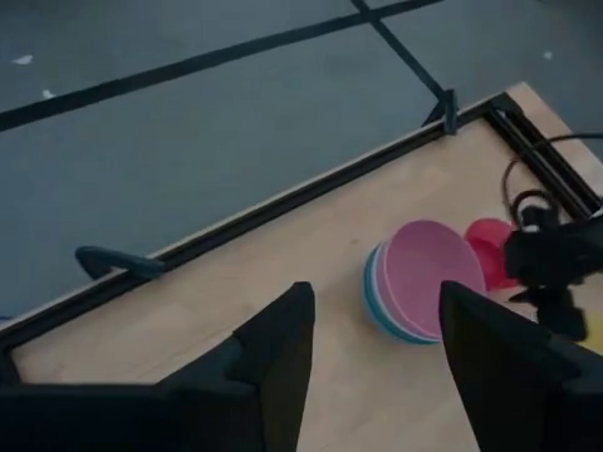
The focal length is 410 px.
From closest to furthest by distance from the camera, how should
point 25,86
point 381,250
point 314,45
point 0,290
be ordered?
point 381,250
point 0,290
point 25,86
point 314,45

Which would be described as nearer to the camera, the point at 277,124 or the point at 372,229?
the point at 372,229

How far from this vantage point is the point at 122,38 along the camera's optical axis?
5.607 ft

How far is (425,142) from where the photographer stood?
737mm

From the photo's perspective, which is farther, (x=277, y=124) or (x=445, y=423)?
(x=277, y=124)

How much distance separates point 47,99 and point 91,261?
4.170 ft

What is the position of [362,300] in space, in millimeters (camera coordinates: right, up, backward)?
(89, -108, -583)

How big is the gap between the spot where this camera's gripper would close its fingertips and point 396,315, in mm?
374

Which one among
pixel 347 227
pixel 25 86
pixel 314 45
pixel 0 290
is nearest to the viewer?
pixel 347 227

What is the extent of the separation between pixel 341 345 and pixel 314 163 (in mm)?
1137

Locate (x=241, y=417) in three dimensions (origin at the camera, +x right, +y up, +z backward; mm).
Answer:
(-7, -24, -51)

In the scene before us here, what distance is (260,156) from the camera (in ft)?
5.183

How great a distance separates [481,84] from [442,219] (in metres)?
1.737

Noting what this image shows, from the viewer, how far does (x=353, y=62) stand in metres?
1.919

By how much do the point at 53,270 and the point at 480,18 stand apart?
2.512m

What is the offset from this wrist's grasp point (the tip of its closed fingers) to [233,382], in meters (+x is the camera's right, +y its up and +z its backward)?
(-0.031, -0.002, 0.049)

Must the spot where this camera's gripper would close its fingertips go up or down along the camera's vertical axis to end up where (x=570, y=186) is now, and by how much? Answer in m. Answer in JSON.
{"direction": "up", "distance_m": 0.099}

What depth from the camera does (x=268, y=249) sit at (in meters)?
0.594

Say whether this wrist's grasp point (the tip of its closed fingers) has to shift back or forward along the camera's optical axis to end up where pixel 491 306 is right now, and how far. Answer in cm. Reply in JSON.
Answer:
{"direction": "back", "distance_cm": 2.2}

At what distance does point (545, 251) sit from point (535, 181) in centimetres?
40.7

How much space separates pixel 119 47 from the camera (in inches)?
66.47

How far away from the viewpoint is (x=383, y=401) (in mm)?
525

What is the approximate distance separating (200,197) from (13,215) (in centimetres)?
54.1

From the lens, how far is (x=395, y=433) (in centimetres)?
50.9

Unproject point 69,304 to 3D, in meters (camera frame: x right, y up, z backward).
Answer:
(-0.275, -0.094, -0.512)

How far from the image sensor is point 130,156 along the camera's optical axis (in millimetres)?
1476

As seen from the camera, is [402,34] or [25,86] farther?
[402,34]
